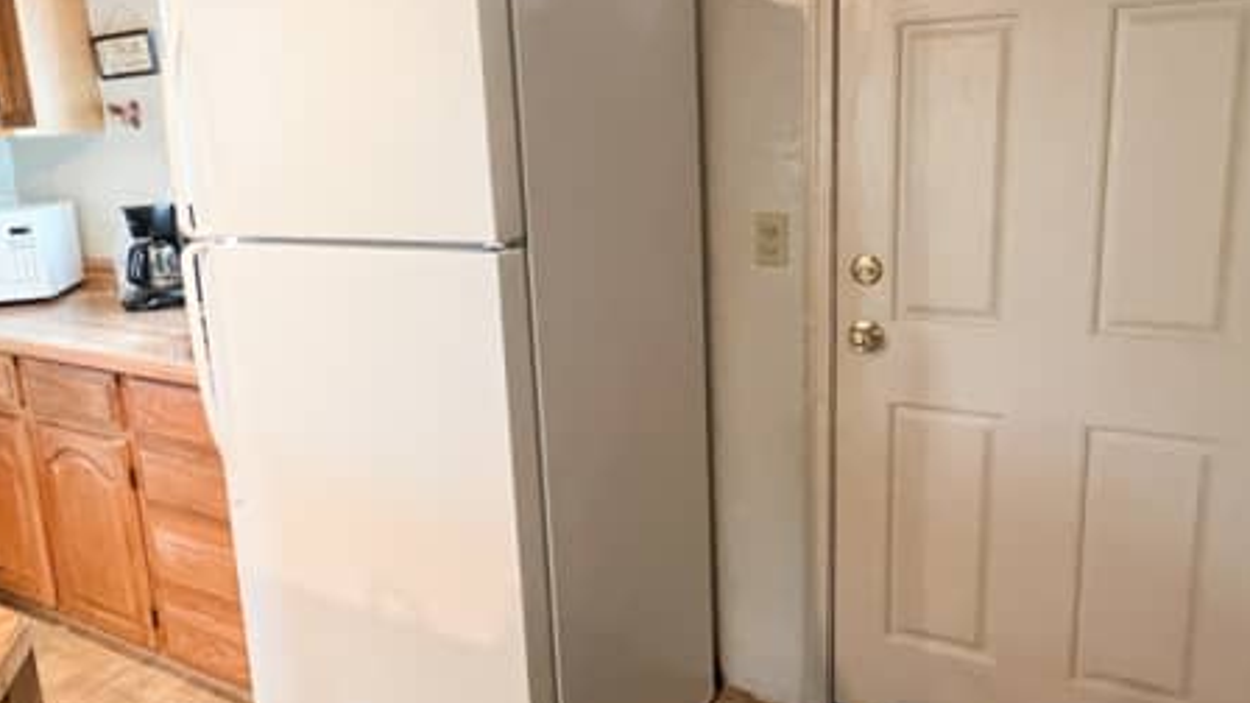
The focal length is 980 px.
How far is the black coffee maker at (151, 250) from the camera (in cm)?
293.2
